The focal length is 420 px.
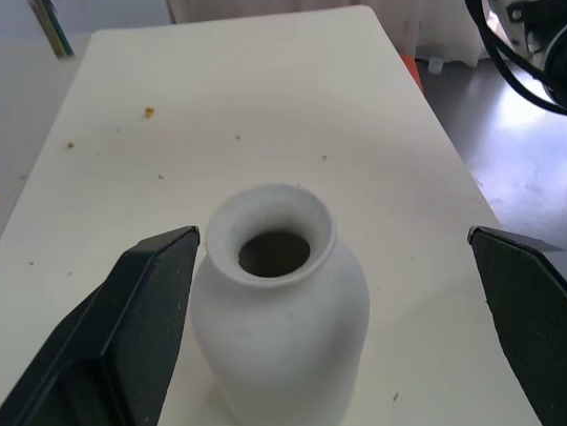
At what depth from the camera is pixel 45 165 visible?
0.396 metres

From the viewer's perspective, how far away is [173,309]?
0.085 m

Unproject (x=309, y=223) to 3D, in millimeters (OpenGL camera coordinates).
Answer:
(10, -4, -155)

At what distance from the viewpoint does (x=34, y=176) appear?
0.387 metres

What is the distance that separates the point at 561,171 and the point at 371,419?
1.280m

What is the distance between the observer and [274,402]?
0.550ft

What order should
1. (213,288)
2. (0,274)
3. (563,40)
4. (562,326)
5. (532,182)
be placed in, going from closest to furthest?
(562,326) < (213,288) < (563,40) < (0,274) < (532,182)

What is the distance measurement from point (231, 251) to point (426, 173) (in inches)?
9.89

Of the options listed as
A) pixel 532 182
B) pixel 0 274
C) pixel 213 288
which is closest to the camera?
pixel 213 288

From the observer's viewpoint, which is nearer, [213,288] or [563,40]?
[213,288]

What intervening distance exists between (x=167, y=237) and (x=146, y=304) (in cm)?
2.4

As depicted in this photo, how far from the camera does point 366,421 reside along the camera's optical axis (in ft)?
0.740

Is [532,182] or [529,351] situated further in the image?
[532,182]

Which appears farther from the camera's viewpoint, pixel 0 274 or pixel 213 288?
pixel 0 274

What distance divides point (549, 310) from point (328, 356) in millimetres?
98

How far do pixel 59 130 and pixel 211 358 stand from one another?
37.0 centimetres

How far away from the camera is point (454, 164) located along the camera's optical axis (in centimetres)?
35.8

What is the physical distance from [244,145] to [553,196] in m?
1.108

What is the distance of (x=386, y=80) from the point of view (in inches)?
17.99

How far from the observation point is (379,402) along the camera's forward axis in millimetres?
231

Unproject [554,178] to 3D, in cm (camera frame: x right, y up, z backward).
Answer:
(80.6, 10.3, -119.4)

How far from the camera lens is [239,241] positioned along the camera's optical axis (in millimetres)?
158

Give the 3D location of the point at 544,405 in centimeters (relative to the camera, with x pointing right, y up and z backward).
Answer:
(4.8, -3.5, -7.4)
